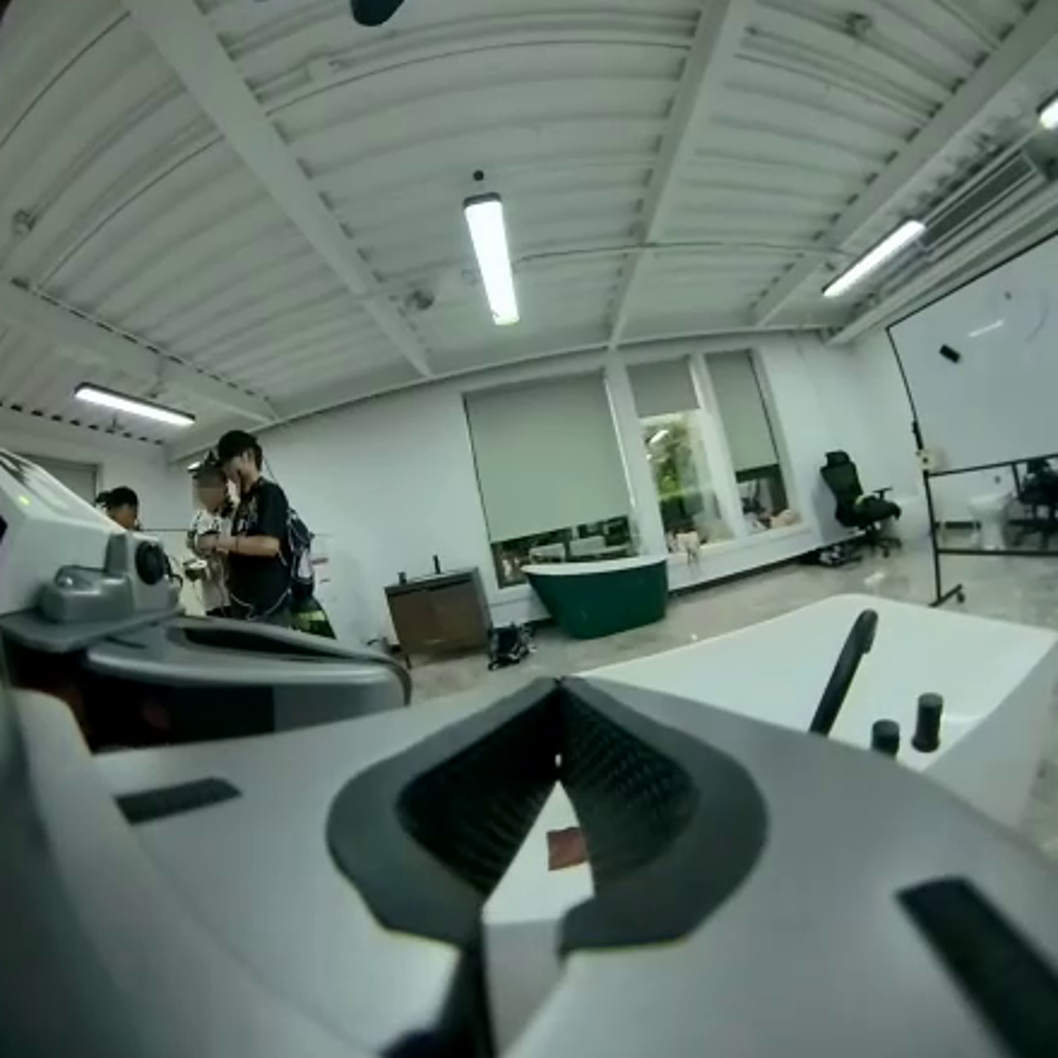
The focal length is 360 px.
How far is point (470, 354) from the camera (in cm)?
338.5
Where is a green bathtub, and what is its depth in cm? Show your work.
Location: (611, 595)
Opposite edges: (544, 603), (667, 593)
Apparent span = √((667 − 544)² + (603 − 593)²) = 123 px
Physical span ≈ 101.6 cm
Depth = focal length × physical span / apparent span = 360 × 101.6 / 123 = 297.4 cm
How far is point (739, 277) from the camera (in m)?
2.905
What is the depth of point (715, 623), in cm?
261.9
